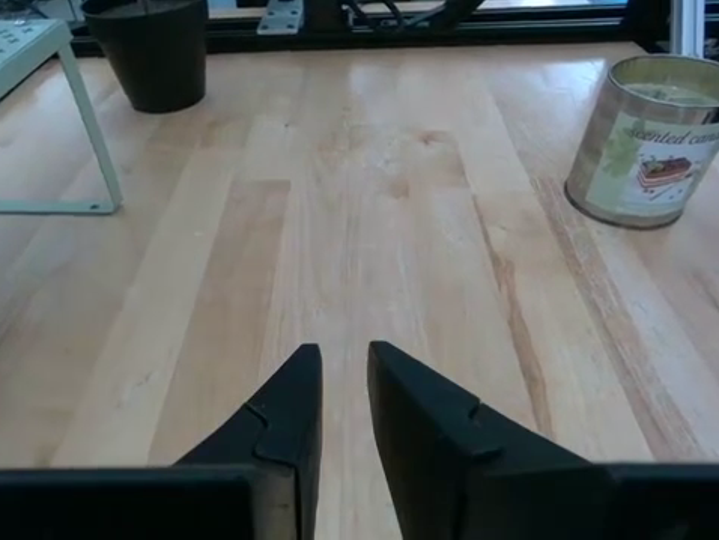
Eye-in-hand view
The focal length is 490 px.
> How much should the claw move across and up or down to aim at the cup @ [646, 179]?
right by 0.212 m, then up by 0.008 m
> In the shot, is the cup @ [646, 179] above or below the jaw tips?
above
